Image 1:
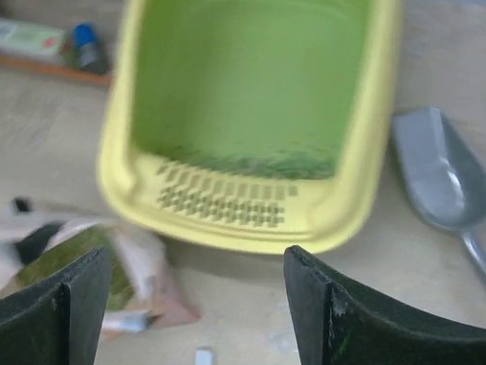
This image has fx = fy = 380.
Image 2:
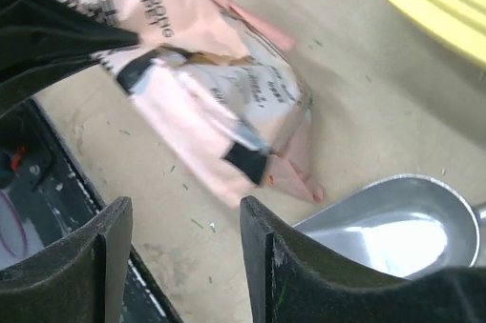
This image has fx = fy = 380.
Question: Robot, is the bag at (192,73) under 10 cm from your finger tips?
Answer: Yes.

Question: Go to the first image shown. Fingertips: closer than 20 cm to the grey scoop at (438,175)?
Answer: No.

